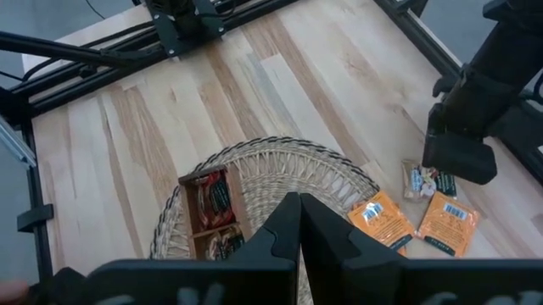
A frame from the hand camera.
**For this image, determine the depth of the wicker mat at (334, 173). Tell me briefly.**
Approximately 17.0 inches.

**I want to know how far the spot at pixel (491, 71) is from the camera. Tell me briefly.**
I'd estimate 11.0 inches.

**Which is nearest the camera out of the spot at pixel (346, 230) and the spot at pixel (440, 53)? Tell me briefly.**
Should be the spot at pixel (346, 230).

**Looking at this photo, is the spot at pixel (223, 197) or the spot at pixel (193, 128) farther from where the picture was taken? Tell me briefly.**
the spot at pixel (193, 128)

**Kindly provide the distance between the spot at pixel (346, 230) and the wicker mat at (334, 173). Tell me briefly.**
Somewhere around 14.5 inches.

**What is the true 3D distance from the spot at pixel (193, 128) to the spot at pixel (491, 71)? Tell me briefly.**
Roughly 16.7 inches in a straight line.

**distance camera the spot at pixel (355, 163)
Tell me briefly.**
Its depth is about 17.2 inches.

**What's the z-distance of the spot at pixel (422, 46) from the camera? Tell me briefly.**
It's 19.4 inches away.

